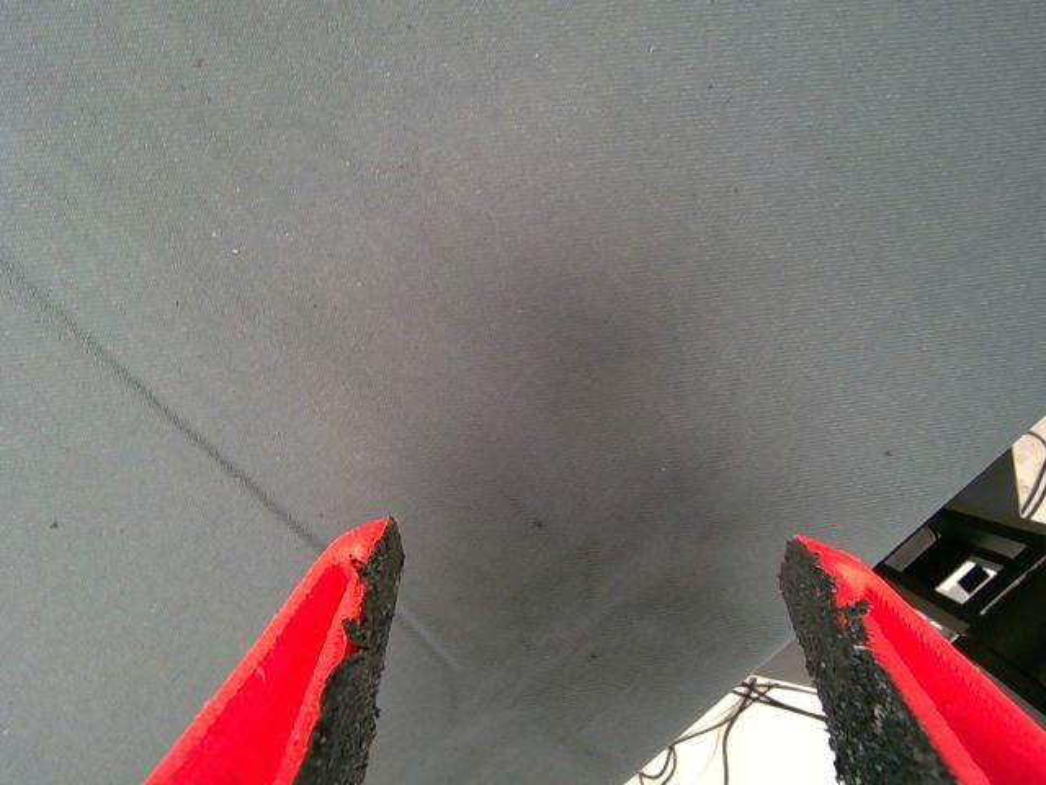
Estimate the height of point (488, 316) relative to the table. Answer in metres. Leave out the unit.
0.000

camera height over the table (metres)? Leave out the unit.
0.169

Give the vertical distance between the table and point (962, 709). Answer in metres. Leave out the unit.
0.114

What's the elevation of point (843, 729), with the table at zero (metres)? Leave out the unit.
0.102

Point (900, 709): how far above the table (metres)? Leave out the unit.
0.113

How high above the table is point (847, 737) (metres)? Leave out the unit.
0.103

